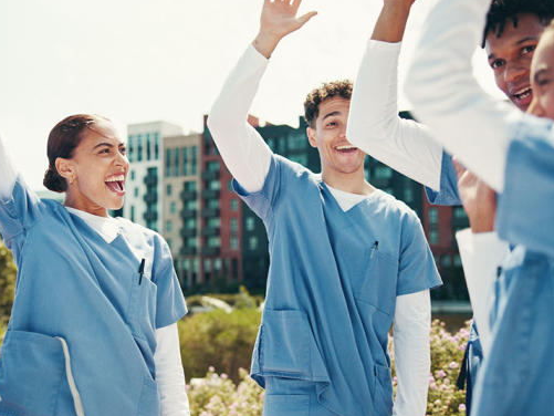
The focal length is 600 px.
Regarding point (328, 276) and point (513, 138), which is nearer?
point (513, 138)

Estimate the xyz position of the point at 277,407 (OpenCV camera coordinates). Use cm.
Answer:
(0, 77, 233)

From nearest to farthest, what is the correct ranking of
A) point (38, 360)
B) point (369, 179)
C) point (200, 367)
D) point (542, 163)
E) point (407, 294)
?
point (542, 163)
point (38, 360)
point (407, 294)
point (200, 367)
point (369, 179)

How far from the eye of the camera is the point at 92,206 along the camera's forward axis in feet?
9.04

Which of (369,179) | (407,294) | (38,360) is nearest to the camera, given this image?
(38,360)

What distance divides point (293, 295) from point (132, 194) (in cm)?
7059

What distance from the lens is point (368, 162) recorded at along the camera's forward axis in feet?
168

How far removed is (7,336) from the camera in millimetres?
2230

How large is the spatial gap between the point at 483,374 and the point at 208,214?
63.1 m

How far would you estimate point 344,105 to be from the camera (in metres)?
2.81

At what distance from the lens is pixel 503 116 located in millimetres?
1192

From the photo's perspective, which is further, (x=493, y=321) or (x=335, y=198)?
(x=335, y=198)

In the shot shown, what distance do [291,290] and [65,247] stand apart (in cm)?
91

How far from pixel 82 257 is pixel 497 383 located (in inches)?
66.1

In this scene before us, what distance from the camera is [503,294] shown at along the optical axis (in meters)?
1.23

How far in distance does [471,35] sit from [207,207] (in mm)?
63528

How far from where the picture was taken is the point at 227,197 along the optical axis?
6314 centimetres

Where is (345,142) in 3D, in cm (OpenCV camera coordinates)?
(31, -30, 275)

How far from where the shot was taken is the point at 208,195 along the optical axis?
63481mm

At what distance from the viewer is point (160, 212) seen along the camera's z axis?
68.2 m

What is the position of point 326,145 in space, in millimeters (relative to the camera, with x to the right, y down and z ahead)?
(225, -285, 2784)

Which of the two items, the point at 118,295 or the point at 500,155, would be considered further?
the point at 118,295

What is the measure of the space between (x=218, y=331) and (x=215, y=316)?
1.10 ft
